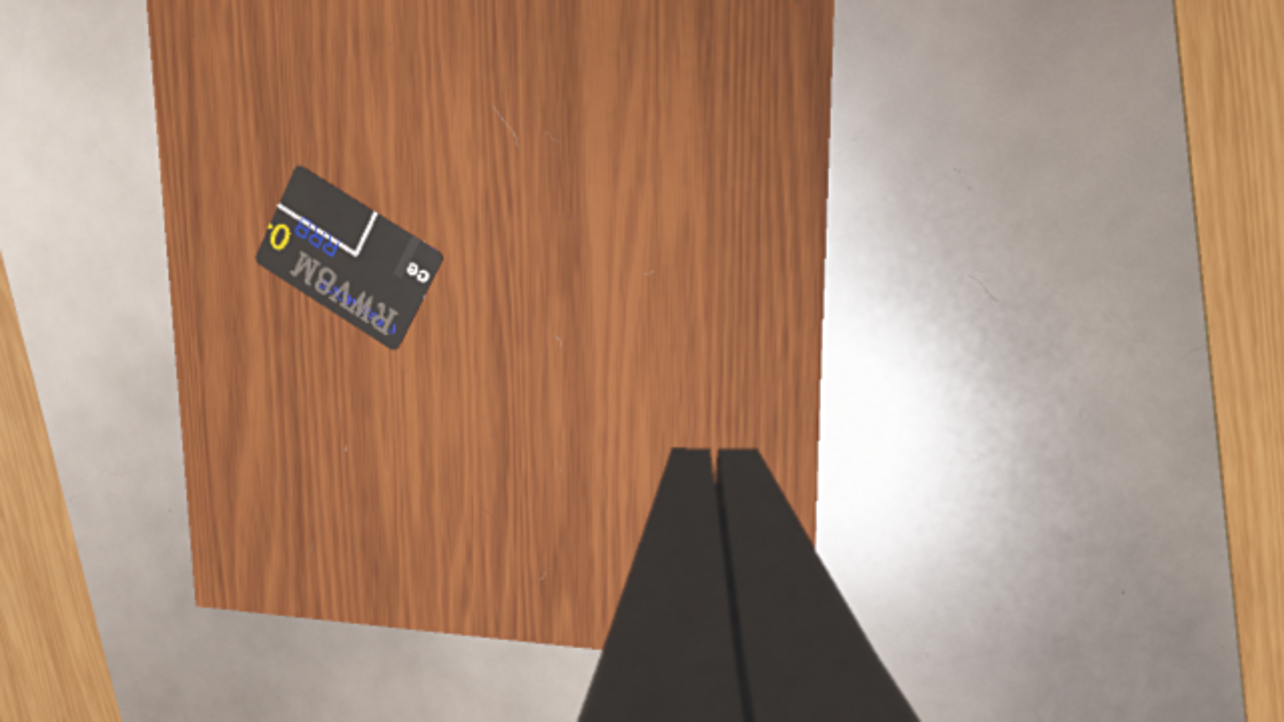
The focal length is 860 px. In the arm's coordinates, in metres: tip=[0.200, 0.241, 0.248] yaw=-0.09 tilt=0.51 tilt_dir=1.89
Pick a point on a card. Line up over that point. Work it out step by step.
Card: at (348, 257)
Where the gripper would land: (795, 306)
Offset right in the picture ≈ -0.211 m
Offset up in the picture ≈ 0.018 m
Picture right, in the arm's axes = (cos(yaw), sin(yaw)) = (cos(-0.09), sin(-0.09)) = (0.996, -0.090)
Picture up, in the arm's axes = (-sin(yaw), cos(yaw)) = (0.090, 0.996)
Move = offset right · picture right + offset up · picture up = -0.211 · (0.996, -0.090) + 0.018 · (0.090, 0.996) = (-0.209, 0.037) m
Goal = tip + move = (0.200, 0.241) + (-0.209, 0.037) = (-0.009, 0.278) m
Distance to move = √((-0.209)² + 0.037²) = 0.212 m
Lined up to begin with (within 0.02 m)? 0.212 ≥ 0.02, so no
